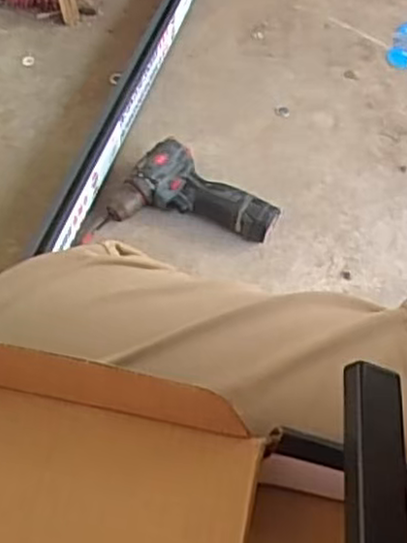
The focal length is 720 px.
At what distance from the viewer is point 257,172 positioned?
1.039 metres

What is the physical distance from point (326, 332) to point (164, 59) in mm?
937

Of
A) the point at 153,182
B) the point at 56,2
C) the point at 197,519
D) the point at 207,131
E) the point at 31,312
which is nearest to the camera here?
the point at 197,519

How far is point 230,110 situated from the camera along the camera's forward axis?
3.672 ft

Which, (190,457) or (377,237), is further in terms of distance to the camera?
(377,237)

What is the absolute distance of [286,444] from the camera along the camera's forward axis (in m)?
0.282

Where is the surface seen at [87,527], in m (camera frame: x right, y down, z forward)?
(-0.040, 0.088, 0.258)

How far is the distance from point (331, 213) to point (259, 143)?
0.156 m

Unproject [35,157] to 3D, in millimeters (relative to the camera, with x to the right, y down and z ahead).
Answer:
(-250, -169, 1048)

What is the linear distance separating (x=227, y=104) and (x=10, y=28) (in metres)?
0.412

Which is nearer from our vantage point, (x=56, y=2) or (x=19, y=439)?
(x=19, y=439)

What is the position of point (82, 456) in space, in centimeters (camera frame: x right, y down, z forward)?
(-4.5, 6.7, 27.1)

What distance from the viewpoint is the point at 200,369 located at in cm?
30.3

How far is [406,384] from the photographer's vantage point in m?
0.324

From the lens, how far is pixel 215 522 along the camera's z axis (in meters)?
0.261

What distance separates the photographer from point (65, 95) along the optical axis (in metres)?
1.125

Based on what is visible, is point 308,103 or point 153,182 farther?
point 308,103

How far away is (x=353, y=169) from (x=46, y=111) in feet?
1.589

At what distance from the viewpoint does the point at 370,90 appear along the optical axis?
47.12 inches

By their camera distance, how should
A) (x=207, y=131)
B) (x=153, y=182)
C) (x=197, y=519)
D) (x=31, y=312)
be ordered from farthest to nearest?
(x=207, y=131), (x=153, y=182), (x=31, y=312), (x=197, y=519)

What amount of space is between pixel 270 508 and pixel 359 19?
3.896ft

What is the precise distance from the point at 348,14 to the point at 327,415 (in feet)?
3.821

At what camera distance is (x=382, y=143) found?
1.124 meters
